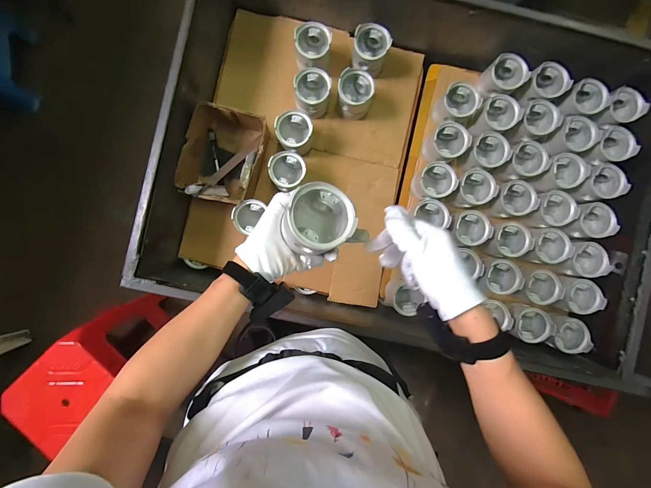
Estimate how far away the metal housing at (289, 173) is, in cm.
71.3
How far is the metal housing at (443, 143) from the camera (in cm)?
71.9
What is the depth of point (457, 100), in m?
0.685
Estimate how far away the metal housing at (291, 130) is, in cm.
71.5
